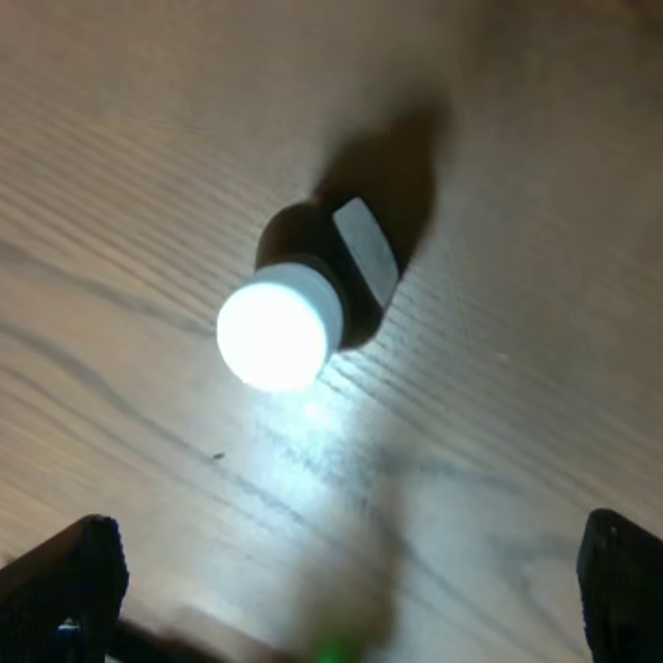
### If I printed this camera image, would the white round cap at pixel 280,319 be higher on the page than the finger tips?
Yes.

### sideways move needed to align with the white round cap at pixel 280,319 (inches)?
Left 0.5 in.

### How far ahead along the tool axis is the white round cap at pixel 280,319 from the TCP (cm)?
About 5.9 cm.

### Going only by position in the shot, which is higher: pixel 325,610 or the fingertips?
The fingertips.

